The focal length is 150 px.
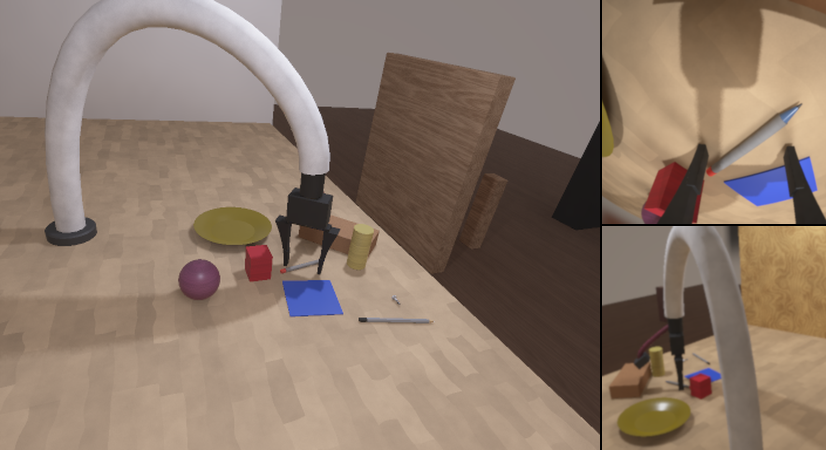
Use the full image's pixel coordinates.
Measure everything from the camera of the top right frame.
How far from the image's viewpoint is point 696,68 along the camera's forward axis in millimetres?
84

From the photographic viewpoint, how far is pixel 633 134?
132 mm

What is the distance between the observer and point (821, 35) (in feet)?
0.186

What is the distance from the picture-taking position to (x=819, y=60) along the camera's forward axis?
0.065 metres

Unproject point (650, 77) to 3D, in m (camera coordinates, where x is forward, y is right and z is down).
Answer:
(0.092, -0.043, -0.023)

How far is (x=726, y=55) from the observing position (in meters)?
0.076

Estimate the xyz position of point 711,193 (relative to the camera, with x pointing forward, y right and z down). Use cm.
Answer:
(17.8, -0.7, 10.8)

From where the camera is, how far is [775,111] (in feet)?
0.297

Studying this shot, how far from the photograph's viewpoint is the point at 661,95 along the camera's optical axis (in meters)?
0.099

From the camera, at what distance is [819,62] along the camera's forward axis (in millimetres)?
65

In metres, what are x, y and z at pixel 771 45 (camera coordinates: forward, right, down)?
(0.068, 0.029, -0.036)

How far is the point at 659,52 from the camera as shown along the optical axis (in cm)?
8.1
